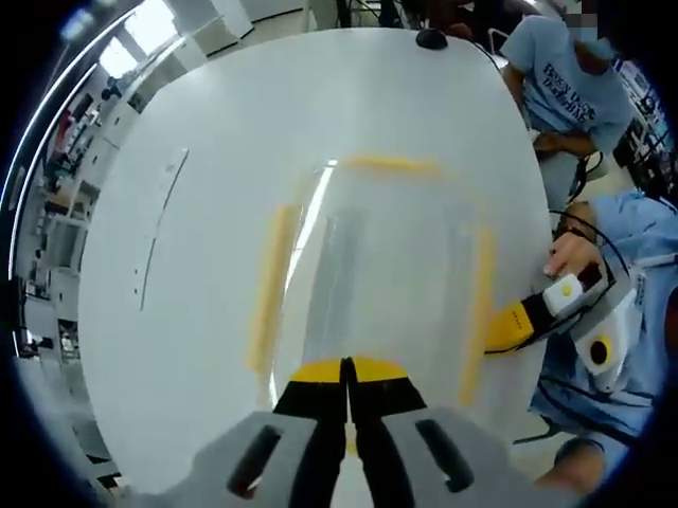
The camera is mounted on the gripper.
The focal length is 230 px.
nearer the camera, the spot at pixel 198,162 or the spot at pixel 518,243 = spot at pixel 518,243
the spot at pixel 476,135 z distance from camera (mm) = 225
distant one of the spot at pixel 333,118, the spot at pixel 293,355 = spot at pixel 333,118
camera depth of the spot at pixel 248,131 (mm) = 281
the spot at pixel 376,86 depth estimate (mm) = 267
